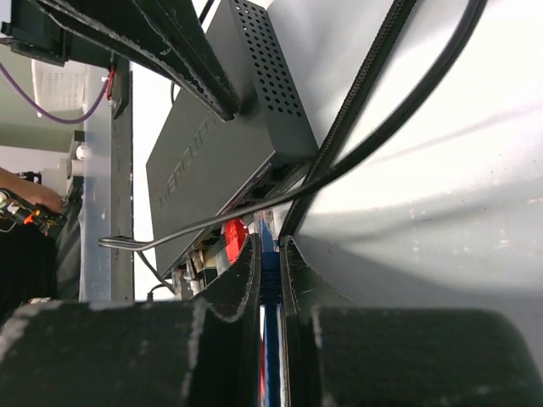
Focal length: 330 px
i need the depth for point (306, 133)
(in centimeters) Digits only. 15
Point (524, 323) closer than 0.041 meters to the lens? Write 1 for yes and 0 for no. 0
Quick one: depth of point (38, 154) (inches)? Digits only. 85
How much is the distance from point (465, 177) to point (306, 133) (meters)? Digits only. 0.07
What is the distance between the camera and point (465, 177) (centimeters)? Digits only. 10
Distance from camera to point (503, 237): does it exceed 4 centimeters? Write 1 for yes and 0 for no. 1
